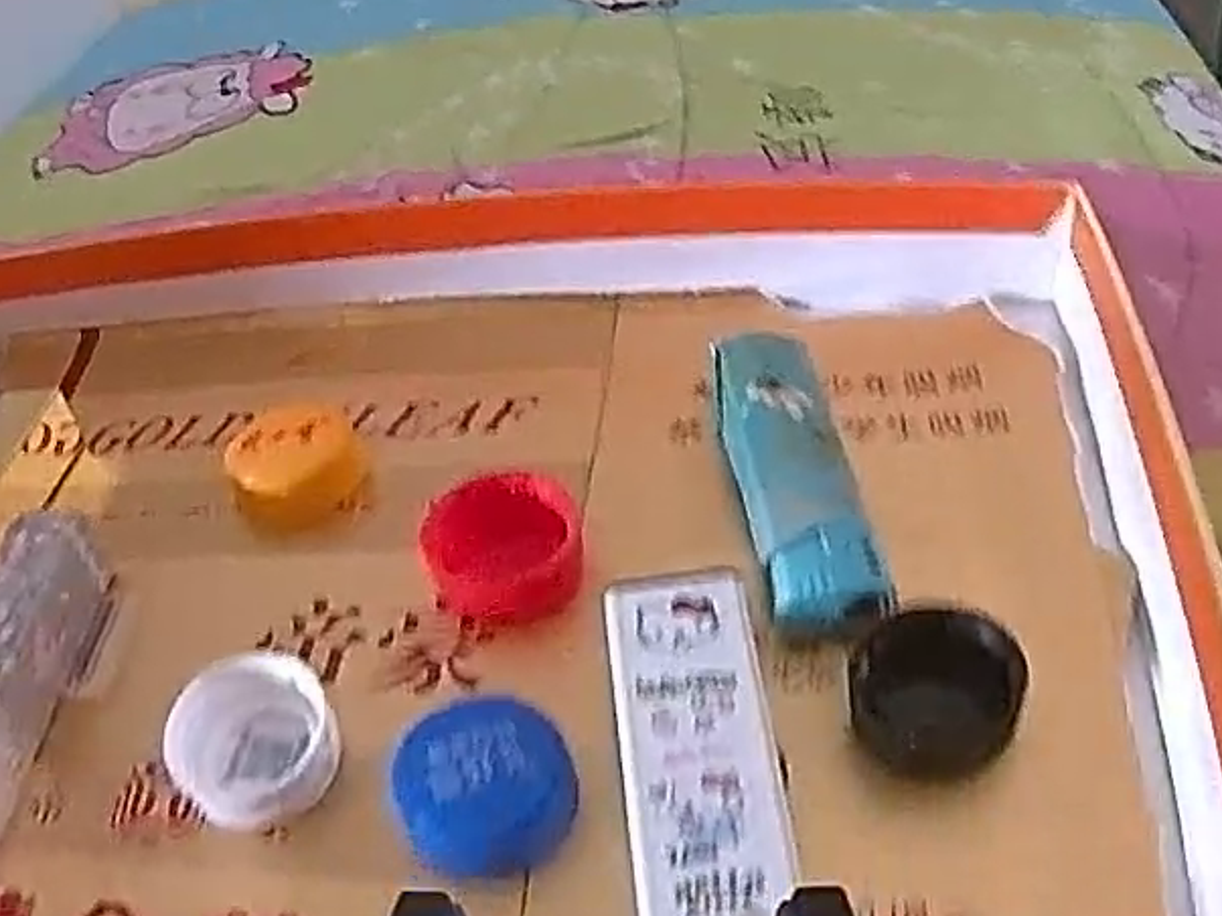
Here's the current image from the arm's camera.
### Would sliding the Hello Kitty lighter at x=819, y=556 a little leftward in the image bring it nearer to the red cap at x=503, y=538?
yes

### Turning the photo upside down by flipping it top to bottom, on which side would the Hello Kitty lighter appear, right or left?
right

